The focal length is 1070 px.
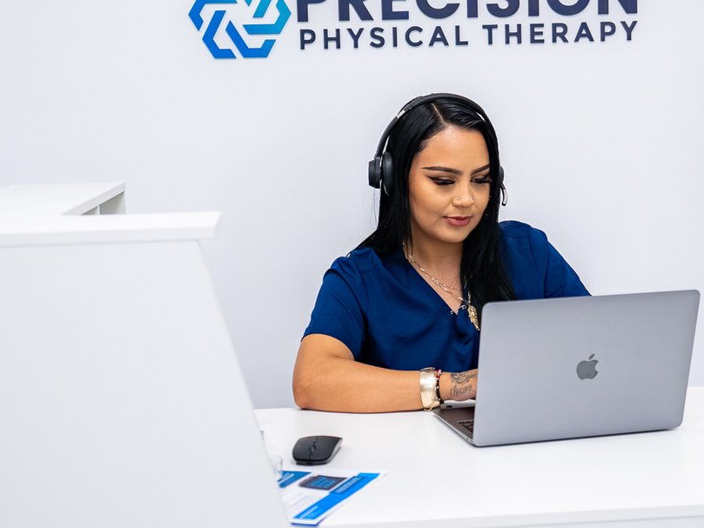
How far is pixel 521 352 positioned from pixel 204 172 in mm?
1287

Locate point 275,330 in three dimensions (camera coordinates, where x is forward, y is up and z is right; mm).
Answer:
(2699, -166, -192)

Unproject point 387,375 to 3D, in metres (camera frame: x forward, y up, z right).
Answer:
(1.94, -0.20, 0.07)

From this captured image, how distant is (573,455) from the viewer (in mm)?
1619

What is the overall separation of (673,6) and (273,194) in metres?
1.12

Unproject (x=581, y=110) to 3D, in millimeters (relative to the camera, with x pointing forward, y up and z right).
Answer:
(2686, 391, 583)

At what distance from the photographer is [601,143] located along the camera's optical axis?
2.70m

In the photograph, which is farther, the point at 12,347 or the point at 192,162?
the point at 192,162

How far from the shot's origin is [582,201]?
8.93ft

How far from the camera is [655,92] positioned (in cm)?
270

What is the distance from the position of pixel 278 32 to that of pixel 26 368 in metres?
1.53

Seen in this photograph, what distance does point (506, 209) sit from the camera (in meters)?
2.72

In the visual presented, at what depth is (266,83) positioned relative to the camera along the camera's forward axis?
2622mm

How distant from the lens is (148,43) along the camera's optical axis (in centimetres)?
258

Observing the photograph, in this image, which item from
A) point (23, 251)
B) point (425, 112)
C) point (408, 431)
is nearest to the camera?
point (23, 251)

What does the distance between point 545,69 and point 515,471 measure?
1390 millimetres

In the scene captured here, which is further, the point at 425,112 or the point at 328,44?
the point at 328,44

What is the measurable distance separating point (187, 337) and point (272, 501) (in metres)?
0.23

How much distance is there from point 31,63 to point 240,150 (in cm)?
53

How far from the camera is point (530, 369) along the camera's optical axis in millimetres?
1591

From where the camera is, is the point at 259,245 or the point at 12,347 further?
the point at 259,245

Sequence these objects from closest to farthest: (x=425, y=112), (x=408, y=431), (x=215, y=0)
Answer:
1. (x=408, y=431)
2. (x=425, y=112)
3. (x=215, y=0)

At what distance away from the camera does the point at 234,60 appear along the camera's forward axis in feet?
8.54
